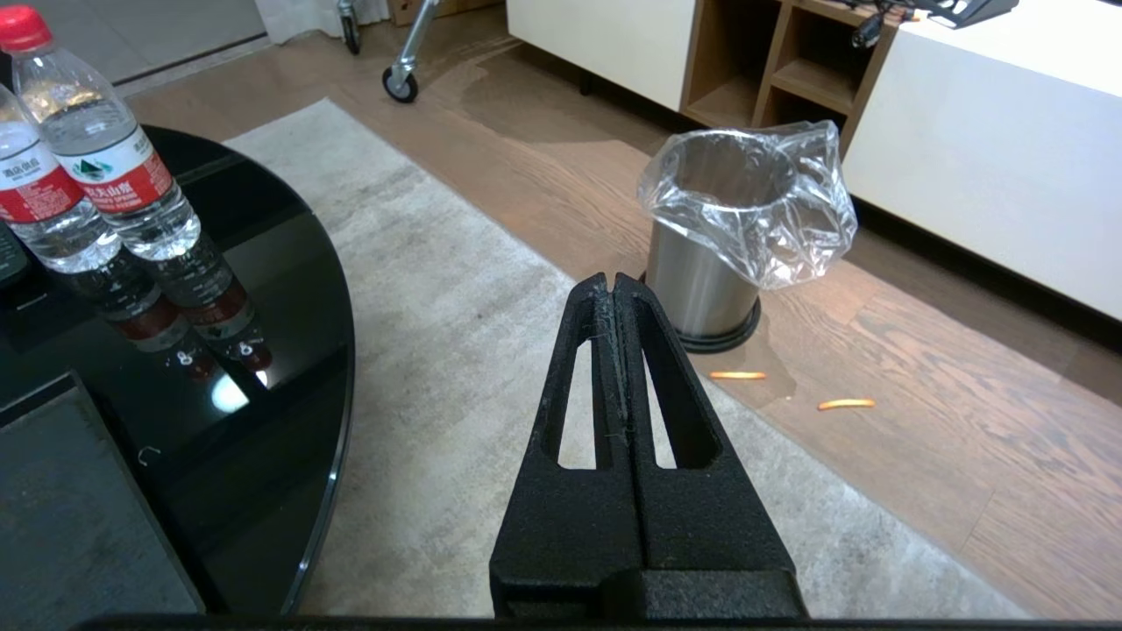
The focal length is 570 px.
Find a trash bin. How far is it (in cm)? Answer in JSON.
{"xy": [746, 248], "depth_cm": 77.2}
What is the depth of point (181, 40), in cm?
192.1
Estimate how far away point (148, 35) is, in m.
1.949
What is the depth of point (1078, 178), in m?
0.818
